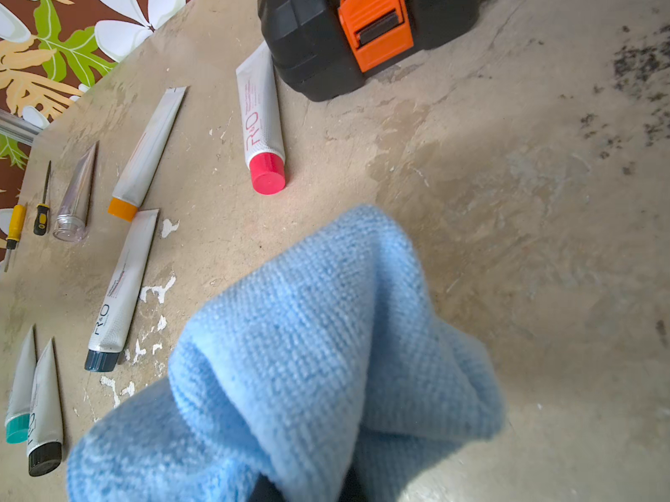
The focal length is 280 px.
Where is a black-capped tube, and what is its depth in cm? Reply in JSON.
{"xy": [43, 403], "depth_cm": 35.3}
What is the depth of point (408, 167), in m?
0.19
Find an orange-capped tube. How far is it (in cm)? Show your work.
Pixel: (146, 146)
Edge pixels: (124, 203), (179, 87)
Size in the image = sqrt((179 - 124)**2 + (203 - 87)**2) = 128 px
Real size ~ 15.5 cm
Distance from the camera = focal length * real size / size in the image = 280 * 15.5 / 128 = 33.9 cm
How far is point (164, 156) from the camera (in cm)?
35.5
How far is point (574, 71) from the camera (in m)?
0.16
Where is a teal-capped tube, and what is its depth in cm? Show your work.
Pixel: (19, 391)
Edge pixels: (14, 443), (28, 332)
Size in the image = sqrt((28 - 14)**2 + (443 - 332)**2) = 112 px
Real size ~ 15.5 cm
Distance from the camera = focal length * real size / size in the image = 280 * 15.5 / 112 = 38.8 cm
